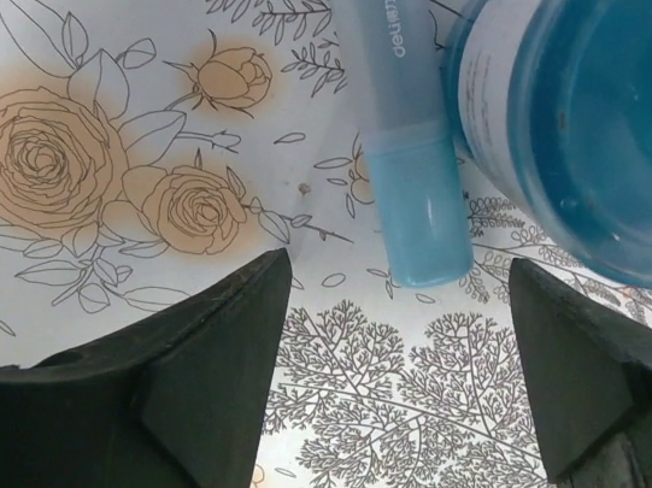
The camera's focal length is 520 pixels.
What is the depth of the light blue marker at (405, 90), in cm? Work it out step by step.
True size ≈ 2.2 cm
Edges: (356, 101), (441, 83)
Size in pixels = √((441 - 356)² + (101 - 83)²) = 87 px
Distance = focal length × true size / size in pixels = 520 × 2.2 / 87 = 13.1 cm
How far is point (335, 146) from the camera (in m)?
0.147
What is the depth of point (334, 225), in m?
0.153
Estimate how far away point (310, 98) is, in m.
0.142
